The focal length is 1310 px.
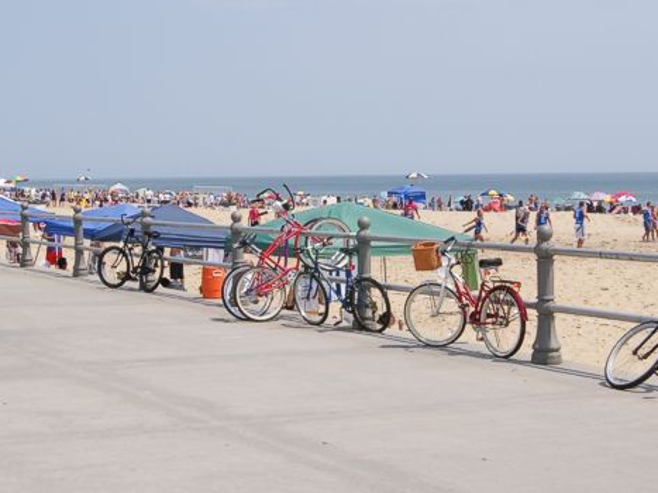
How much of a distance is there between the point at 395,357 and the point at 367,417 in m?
2.59

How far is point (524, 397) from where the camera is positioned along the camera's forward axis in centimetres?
855

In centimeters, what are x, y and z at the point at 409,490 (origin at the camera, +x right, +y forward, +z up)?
(37, 606, -113)

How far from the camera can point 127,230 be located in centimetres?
1689

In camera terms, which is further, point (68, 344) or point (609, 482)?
point (68, 344)

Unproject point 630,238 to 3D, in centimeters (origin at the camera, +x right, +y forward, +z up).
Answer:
(1140, 4943, 29)

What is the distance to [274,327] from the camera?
40.5ft

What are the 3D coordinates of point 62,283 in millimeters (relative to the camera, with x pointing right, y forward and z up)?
(-3486, 17127, -489)

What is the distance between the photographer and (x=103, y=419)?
774 centimetres

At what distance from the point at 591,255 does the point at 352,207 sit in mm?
9444

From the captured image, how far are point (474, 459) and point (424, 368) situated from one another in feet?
10.2

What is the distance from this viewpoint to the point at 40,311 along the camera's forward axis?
13.6 metres

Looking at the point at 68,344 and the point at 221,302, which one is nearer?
the point at 68,344

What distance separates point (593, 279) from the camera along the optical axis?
28.6 metres

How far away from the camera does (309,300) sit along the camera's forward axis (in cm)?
1255

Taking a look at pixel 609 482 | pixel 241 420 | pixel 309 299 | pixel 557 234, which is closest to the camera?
pixel 609 482

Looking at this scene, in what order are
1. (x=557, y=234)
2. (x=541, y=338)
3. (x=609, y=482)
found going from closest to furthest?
(x=609, y=482) → (x=541, y=338) → (x=557, y=234)

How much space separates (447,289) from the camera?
10.8m

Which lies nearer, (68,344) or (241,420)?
(241,420)

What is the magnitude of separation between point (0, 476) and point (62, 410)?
1.72 meters

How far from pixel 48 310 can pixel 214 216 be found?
59.8m

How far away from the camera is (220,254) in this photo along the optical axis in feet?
66.5

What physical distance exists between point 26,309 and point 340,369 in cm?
528
